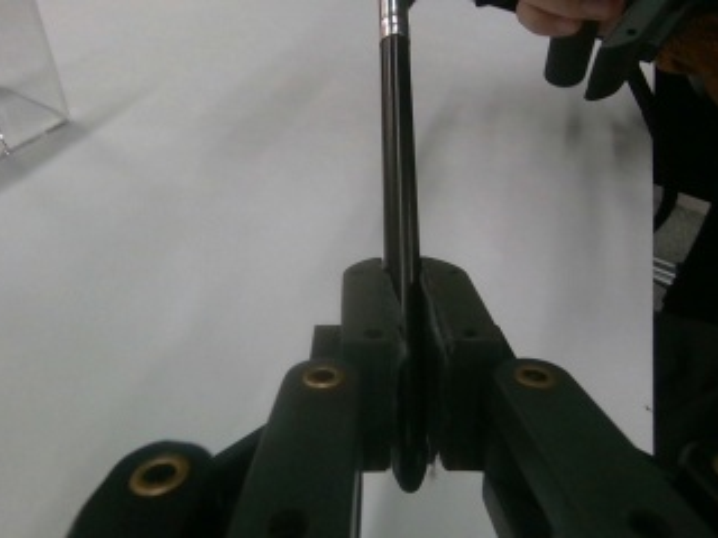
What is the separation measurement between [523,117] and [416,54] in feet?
0.35

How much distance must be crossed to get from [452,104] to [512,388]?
322 millimetres

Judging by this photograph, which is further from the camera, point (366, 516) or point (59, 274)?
point (59, 274)

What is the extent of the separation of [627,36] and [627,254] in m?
0.14

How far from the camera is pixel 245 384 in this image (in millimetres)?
185

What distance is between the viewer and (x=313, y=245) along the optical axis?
0.788 ft

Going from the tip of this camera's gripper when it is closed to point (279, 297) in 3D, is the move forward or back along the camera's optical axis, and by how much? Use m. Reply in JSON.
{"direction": "forward", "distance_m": 0.102}

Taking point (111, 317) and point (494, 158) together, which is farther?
point (494, 158)

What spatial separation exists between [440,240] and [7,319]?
0.20m

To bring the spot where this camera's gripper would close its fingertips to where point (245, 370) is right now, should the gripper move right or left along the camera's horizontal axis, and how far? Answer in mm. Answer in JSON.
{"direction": "left", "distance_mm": 53}

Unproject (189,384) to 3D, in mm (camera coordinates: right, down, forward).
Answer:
(-64, 43, 182)

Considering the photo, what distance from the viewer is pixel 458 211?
10.82 inches

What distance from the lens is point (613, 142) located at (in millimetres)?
357

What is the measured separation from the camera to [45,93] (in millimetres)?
250

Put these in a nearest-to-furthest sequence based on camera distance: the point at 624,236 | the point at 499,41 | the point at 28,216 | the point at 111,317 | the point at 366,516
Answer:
1. the point at 366,516
2. the point at 111,317
3. the point at 28,216
4. the point at 624,236
5. the point at 499,41

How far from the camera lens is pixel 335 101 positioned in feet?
1.09

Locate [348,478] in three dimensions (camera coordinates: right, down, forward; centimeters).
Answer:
(-0.1, 2.3, 5.4)

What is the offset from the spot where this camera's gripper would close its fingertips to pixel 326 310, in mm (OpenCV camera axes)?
(-23, 11, 102)

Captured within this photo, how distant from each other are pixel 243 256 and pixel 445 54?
0.28m

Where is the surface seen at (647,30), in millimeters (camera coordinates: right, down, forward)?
(101, -83, 169)

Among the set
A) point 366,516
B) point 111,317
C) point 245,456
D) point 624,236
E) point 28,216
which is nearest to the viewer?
point 245,456

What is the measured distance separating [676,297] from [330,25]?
0.42 meters

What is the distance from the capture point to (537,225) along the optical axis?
10.94 inches

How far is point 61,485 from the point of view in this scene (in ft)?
0.50

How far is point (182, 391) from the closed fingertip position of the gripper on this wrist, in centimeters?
10.6

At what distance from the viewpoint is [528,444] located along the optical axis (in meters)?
0.06

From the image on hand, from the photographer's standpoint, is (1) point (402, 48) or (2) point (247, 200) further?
(2) point (247, 200)
